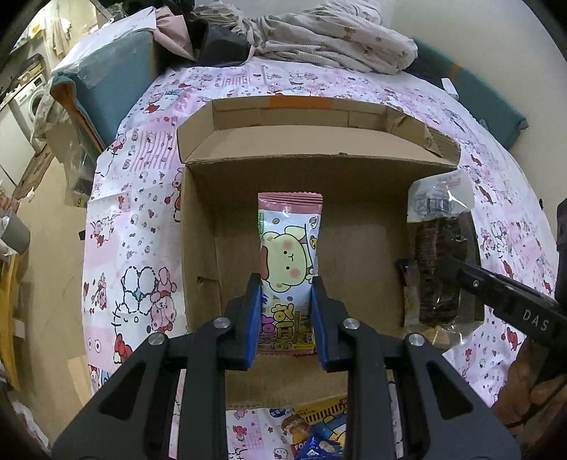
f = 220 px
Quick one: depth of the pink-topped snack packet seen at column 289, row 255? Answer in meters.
0.112 m

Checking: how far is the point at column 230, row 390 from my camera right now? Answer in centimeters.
13.2 cm

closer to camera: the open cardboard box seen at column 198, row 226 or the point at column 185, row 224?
the point at column 185, row 224

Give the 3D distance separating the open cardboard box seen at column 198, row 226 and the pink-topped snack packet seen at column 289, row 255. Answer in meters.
0.097 m

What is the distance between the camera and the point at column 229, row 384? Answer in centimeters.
14.3 cm

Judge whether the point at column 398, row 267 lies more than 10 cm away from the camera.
yes

